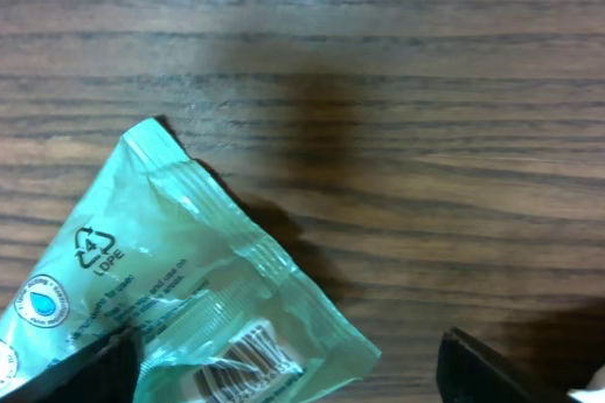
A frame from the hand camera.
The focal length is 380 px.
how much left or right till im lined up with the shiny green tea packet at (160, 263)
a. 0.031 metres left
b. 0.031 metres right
a.
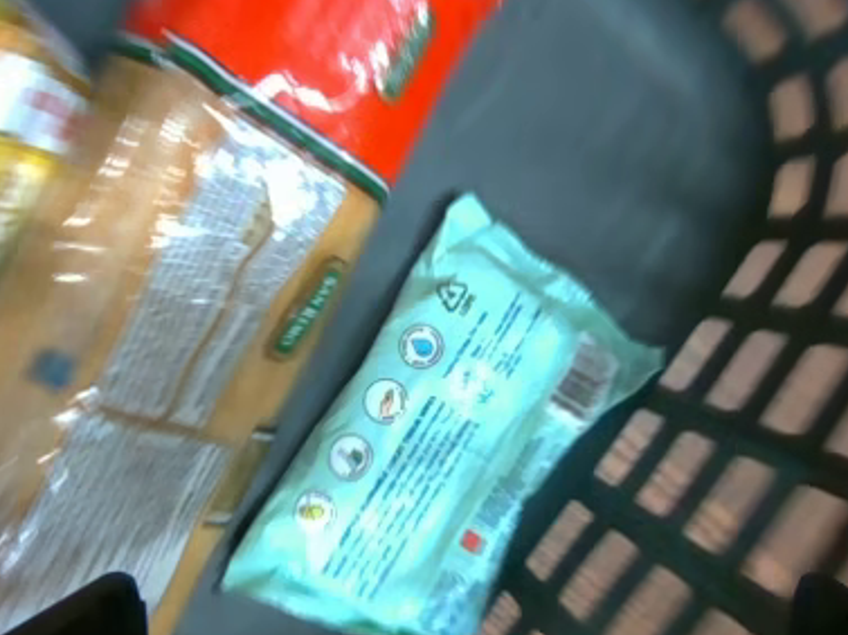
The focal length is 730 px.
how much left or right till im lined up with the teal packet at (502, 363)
0.016 metres right.
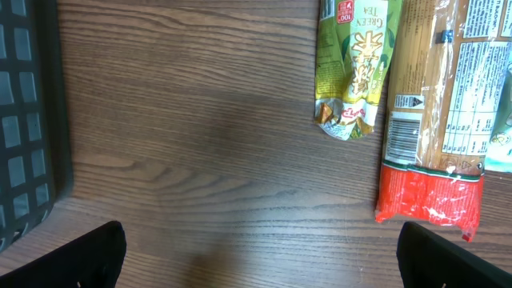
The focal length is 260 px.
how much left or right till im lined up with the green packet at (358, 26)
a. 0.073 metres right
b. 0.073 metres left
a.
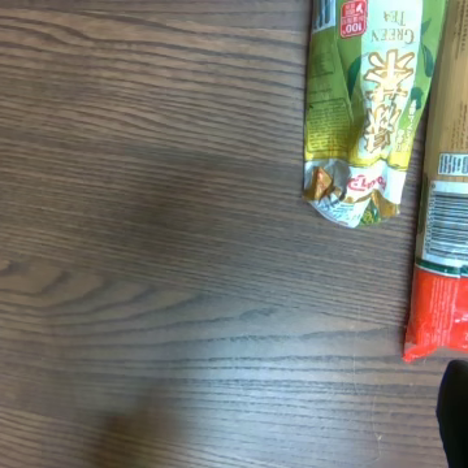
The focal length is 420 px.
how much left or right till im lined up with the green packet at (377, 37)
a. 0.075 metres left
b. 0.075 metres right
b.
